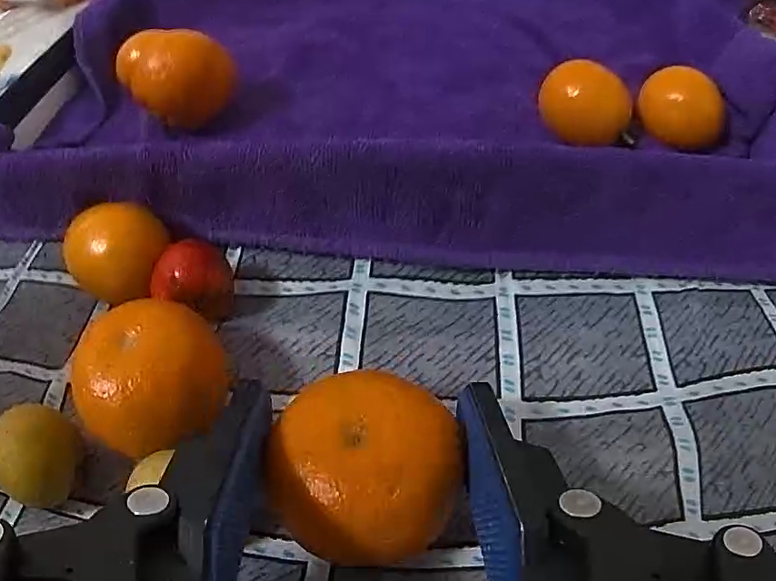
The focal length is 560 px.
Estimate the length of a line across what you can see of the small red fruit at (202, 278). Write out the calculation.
Real size ≈ 2.4 cm
Opposite edges: (157, 260), (233, 291)
Size in the image = sqrt((233 - 157)^2 + (291 - 260)^2) = 82 px
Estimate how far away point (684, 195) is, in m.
0.137
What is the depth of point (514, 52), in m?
0.240
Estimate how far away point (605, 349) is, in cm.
14.0
